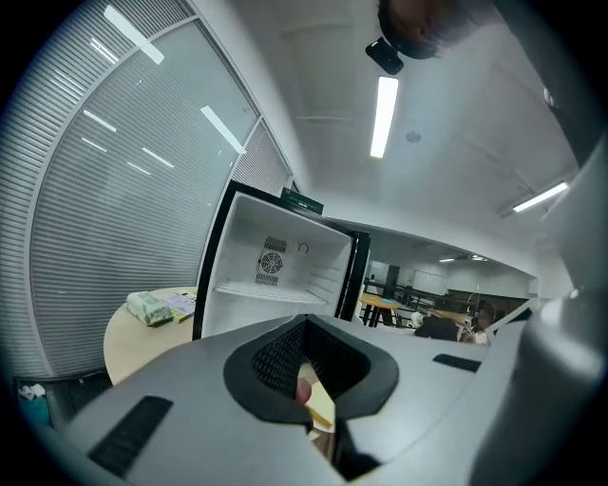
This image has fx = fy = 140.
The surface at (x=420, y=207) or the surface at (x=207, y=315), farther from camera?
The surface at (x=420, y=207).
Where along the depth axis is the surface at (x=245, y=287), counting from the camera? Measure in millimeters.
424 mm.
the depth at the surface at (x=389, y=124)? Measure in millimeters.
1251 mm.
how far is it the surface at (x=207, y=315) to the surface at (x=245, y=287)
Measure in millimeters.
155 mm.
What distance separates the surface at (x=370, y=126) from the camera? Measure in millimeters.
1724 mm.
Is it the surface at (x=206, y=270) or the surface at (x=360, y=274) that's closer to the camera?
The surface at (x=206, y=270).
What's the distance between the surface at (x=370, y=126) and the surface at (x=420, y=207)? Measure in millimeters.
1827 mm.
